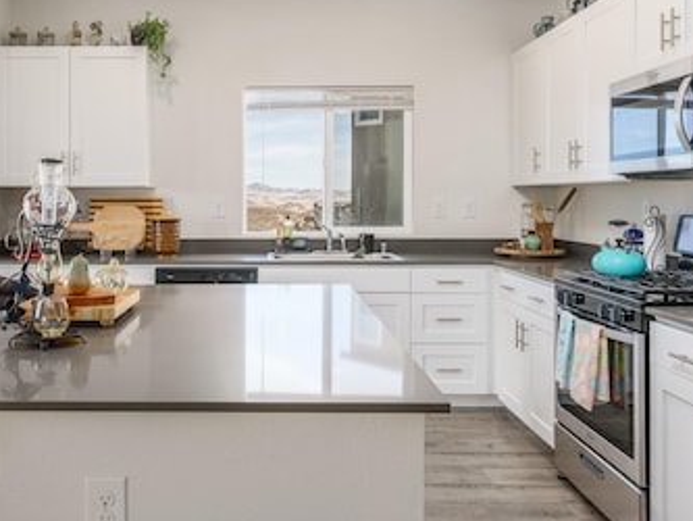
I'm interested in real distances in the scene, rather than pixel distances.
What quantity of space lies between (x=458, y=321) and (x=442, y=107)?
152cm

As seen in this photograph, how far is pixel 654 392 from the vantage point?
2622 mm

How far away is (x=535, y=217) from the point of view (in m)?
4.92

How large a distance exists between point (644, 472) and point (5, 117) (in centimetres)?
409

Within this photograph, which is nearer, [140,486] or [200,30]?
[140,486]

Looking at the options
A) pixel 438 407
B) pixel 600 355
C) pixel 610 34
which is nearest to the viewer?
pixel 438 407

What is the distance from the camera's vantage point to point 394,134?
5156 millimetres

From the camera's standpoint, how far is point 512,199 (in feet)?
16.9

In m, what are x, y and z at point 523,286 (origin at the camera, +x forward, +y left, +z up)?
(4.11, -0.95, -0.14)

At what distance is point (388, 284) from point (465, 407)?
36.9 inches

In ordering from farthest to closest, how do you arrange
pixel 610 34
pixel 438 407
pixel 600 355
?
pixel 610 34, pixel 600 355, pixel 438 407

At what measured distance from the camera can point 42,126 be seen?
181 inches

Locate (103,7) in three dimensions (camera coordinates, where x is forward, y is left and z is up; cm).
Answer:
(487, 165, 171)

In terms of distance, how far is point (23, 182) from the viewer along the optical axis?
4615mm

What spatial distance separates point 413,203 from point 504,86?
101 cm

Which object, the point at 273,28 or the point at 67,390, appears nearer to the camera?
the point at 67,390

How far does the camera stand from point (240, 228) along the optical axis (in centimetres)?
506

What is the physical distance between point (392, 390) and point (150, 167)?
3.91 metres

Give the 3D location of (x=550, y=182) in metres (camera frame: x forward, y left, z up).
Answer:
(4.46, -1.19, 0.46)

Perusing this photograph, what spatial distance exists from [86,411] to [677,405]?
1.97 metres

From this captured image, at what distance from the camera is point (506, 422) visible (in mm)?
4402

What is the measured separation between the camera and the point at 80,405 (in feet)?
4.11
